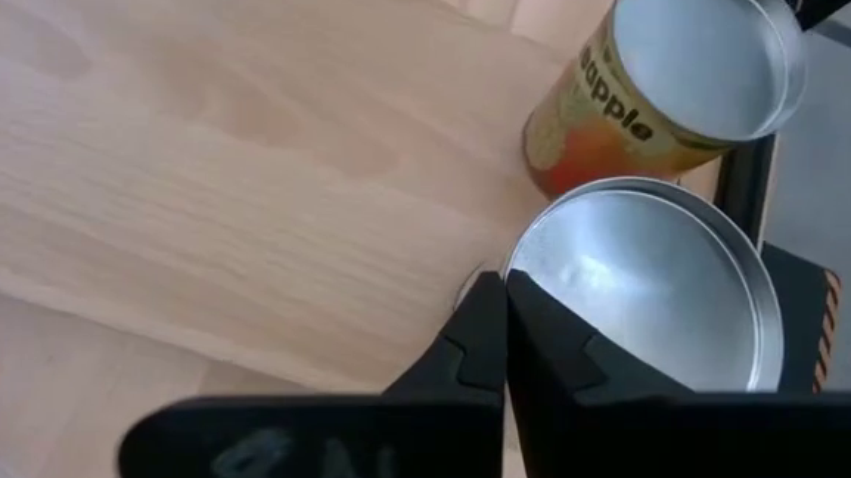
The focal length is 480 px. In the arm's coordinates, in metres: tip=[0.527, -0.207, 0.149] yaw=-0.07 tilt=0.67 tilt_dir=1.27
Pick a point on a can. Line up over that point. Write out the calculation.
Can: at (680, 84)
Where the gripper would land: (438, 332)
Offset right in the picture ≈ 0.063 m
Offset up in the picture ≈ 0.072 m
Picture right, in the arm's axes = (cos(yaw), sin(yaw)) = (cos(-0.07), sin(-0.07)) = (0.998, -0.070)
Picture up, in the arm's axes = (-sin(yaw), cos(yaw)) = (0.070, 0.998)
Move = offset right × picture right + offset up × picture up = 0.063 × (0.998, -0.070) + 0.072 × (0.070, 0.998) = (0.068, 0.067) m
Goal = tip + move = (0.527, -0.207) + (0.068, 0.067) = (0.595, -0.140) m
Distance to move = √(0.068² + 0.067²) = 0.095 m
Already lined up (within 0.02 m)? 0.095 ≥ 0.02, so no
